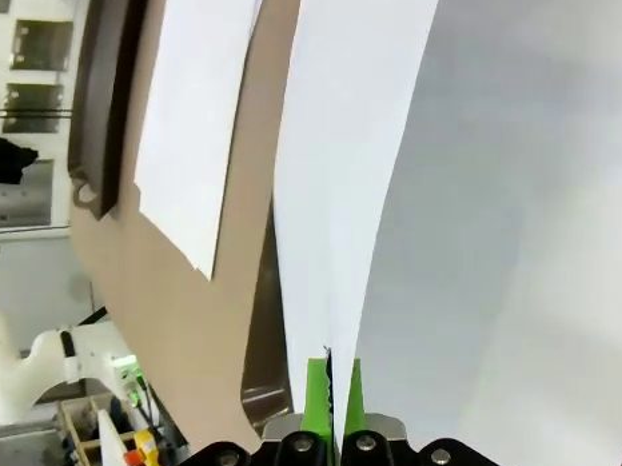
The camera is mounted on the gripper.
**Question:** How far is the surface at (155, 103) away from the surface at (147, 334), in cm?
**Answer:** roughly 29.1 cm

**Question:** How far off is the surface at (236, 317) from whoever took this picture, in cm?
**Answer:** Around 41.0 cm.

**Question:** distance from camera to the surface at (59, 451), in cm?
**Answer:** Around 348.5 cm.

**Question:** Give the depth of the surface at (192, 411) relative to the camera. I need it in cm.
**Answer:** 50.5 cm, roughly.

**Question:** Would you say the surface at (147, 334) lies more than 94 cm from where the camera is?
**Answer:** nope

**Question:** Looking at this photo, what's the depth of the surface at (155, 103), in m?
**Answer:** Close to 0.540 m.

